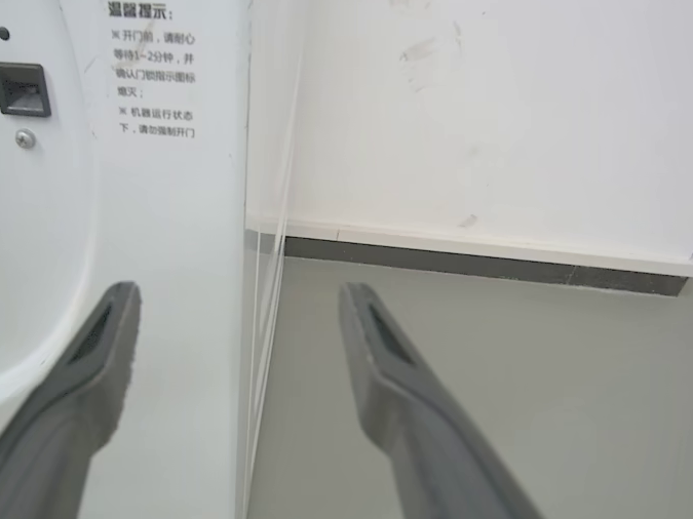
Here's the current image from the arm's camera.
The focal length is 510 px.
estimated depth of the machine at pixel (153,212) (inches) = 8.0
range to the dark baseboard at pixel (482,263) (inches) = 37.3
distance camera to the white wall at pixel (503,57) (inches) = 30.1
